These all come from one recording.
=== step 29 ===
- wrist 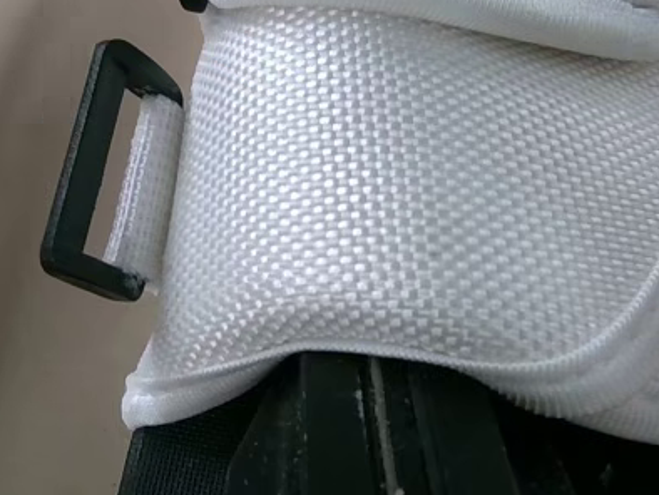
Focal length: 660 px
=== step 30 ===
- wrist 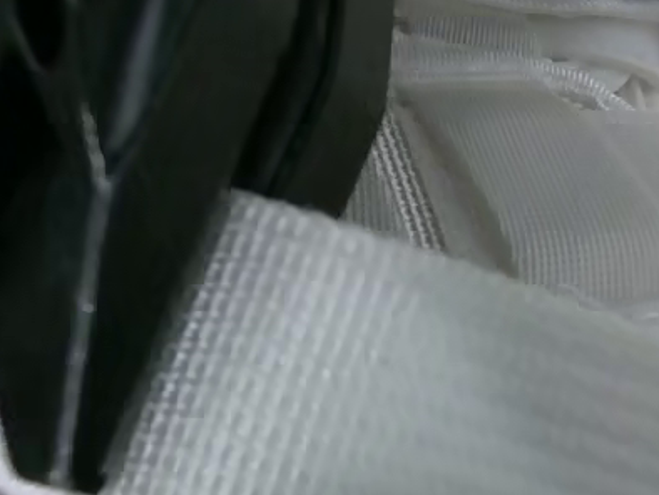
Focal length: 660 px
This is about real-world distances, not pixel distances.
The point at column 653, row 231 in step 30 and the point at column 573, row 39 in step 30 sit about 3.9 cm from each other.
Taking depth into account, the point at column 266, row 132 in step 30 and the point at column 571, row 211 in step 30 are 4.9 cm apart.
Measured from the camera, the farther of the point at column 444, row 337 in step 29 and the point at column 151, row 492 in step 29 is the point at column 151, row 492 in step 29.
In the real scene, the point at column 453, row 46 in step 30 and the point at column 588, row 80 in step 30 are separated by 2.1 cm, point to point.
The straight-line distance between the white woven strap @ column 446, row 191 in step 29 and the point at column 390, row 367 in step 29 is 2.0 cm.
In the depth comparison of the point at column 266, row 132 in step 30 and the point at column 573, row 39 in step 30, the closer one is the point at column 266, row 132 in step 30.
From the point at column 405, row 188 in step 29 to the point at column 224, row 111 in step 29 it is 2.7 cm.
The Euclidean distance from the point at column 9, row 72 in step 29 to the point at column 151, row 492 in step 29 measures 15.5 cm.
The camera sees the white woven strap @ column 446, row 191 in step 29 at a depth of 7.0 cm.
